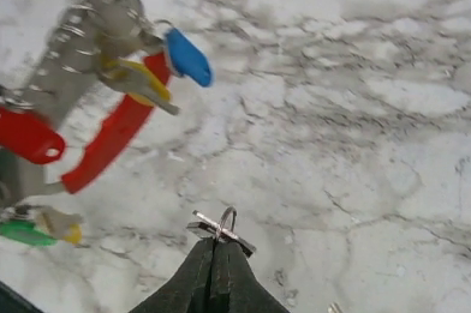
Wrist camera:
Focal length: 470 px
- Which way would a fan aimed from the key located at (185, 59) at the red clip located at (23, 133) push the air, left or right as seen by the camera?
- left
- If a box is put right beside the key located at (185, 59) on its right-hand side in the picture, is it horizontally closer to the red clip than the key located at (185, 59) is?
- no
